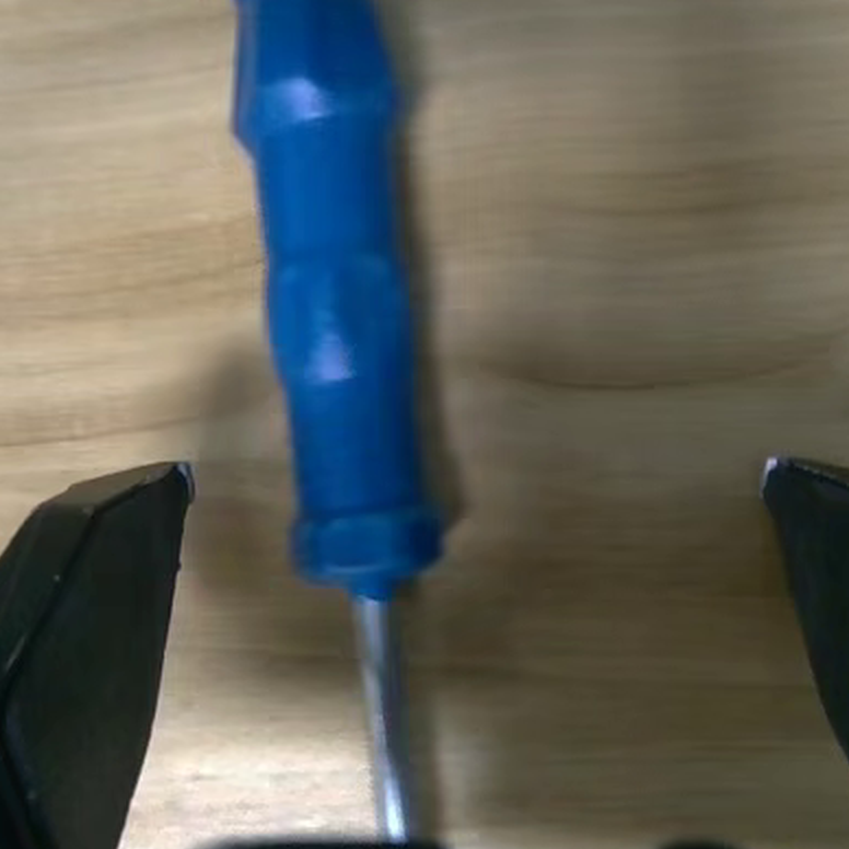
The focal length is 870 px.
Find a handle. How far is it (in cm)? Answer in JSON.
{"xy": [333, 307], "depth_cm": 10.4}
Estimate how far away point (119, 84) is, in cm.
12.8
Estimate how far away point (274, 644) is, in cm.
11.3
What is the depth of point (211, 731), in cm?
11.2
